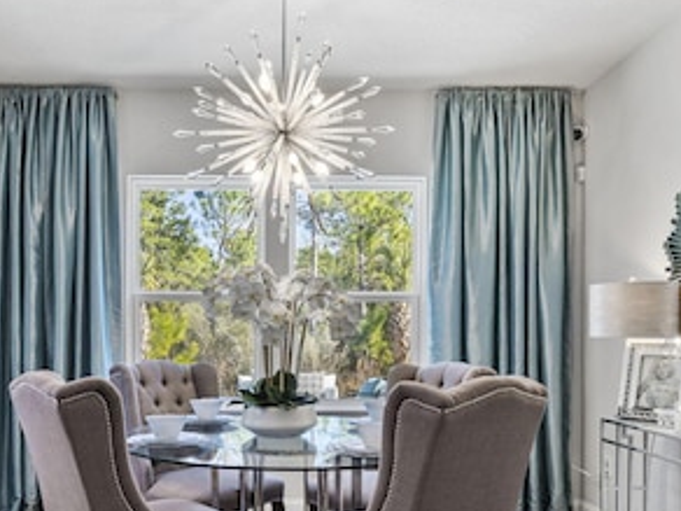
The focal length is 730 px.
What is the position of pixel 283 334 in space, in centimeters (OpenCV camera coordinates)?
(-21, 29, 257)

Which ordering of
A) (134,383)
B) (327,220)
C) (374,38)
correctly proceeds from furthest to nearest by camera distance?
(327,220), (374,38), (134,383)

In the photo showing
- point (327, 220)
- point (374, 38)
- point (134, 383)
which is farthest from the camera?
point (327, 220)

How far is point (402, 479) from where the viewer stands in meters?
1.88

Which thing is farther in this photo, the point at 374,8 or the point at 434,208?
the point at 434,208

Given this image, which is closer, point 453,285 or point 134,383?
point 134,383

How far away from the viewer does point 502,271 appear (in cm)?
441

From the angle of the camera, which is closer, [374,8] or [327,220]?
[374,8]

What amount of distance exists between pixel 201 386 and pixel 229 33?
1756 millimetres

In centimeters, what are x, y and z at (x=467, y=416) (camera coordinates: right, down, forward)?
(33, 42, 189)

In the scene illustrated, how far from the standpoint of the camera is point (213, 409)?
9.22 feet

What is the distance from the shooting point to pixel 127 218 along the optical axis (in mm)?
4420

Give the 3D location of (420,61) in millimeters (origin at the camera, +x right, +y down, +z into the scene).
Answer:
(417, -1026, 4182)

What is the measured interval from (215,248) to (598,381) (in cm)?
238

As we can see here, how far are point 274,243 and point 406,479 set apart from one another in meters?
2.74

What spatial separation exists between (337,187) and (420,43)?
1006 millimetres

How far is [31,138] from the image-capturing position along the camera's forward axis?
4.27m

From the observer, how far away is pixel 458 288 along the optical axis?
4386 millimetres

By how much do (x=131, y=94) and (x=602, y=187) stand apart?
9.28 feet

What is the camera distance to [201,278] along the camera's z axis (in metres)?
4.43

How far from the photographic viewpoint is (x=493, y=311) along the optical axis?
4.38 metres

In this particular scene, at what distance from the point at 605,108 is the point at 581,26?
2.52ft

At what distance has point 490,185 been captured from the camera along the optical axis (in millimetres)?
4478
